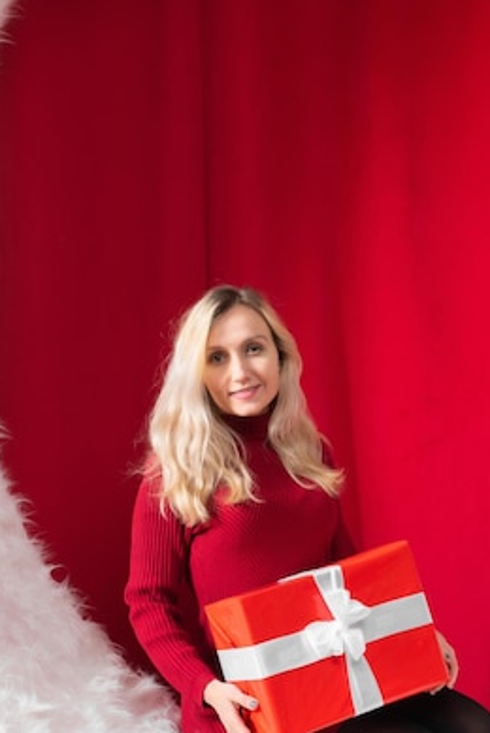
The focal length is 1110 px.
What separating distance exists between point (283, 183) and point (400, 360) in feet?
1.26

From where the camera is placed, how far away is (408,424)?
1972 millimetres

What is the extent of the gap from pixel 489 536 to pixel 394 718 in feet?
1.60

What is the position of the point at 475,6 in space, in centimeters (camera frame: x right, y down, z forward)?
(41, -64, 197)

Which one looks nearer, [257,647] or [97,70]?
[257,647]

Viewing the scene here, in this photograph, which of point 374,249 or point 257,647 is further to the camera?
point 374,249

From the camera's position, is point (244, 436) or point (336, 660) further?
point (244, 436)

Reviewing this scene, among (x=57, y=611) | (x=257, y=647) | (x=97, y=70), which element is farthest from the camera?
(x=97, y=70)

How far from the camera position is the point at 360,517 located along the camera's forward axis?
1.99m

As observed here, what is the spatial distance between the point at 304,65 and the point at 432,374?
0.60m

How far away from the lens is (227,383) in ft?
5.36

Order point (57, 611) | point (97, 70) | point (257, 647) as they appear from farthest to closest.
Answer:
point (97, 70), point (57, 611), point (257, 647)

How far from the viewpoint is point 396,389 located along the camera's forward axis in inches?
77.6

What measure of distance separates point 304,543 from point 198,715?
0.29 meters

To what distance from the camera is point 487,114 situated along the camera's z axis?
6.41 feet

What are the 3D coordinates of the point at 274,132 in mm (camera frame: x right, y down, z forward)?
(53, -423, 2020)

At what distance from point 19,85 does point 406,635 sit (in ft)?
3.47

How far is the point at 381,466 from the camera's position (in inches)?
78.2

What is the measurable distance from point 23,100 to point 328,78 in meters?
0.56

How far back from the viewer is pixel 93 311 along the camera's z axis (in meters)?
1.84

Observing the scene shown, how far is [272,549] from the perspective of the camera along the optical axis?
5.22 feet

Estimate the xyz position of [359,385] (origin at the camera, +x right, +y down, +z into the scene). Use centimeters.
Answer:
(21, 3, 200)

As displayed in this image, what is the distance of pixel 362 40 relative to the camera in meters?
2.02
